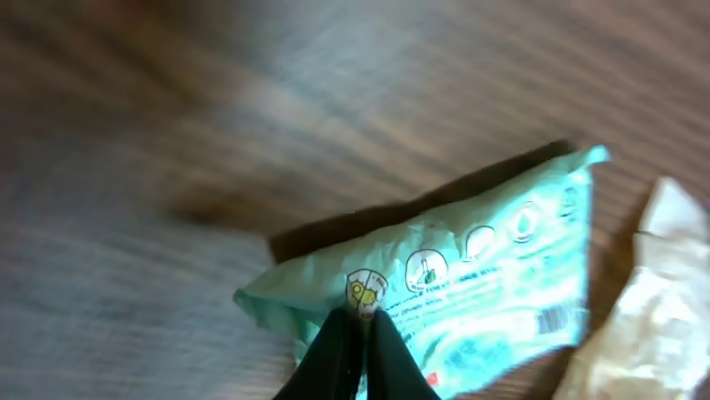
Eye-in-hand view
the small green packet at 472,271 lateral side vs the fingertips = Right.
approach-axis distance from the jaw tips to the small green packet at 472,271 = 19 mm.
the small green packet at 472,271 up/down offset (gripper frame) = 4 mm up.
